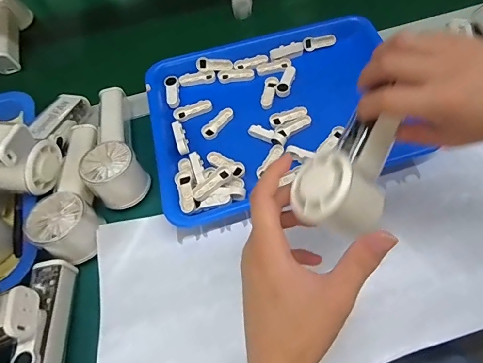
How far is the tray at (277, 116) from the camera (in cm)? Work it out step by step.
Opposite edges: (145, 93), (381, 37)
Real size ≈ 31.8 cm
Size in pixels = √((381 − 145)² + (93 − 37)²) = 243 px
Focal length ≈ 350 px
Distance from the camera = focal length × real size ÷ size in pixels = 350 × 31.8 ÷ 243 = 45.8 cm
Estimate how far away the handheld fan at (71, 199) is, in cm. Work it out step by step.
Opposite edges: (95, 126), (35, 244)
Real size ≈ 14.5 cm
Size in pixels = √((95 − 35)² + (244 − 126)²) = 132 px
Distance from the camera = focal length × real size ÷ size in pixels = 350 × 14.5 ÷ 132 = 38.4 cm
